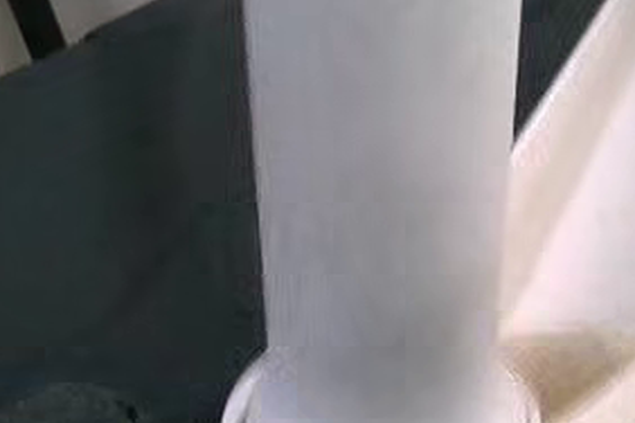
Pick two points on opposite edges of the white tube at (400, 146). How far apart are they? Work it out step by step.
Real size ≈ 3.1 cm
Edge pixels: (255, 146), (507, 146)
Apparent size = 507 - 255 = 252 px
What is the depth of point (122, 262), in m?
0.245
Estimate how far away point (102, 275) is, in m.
0.241
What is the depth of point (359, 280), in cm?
11.6
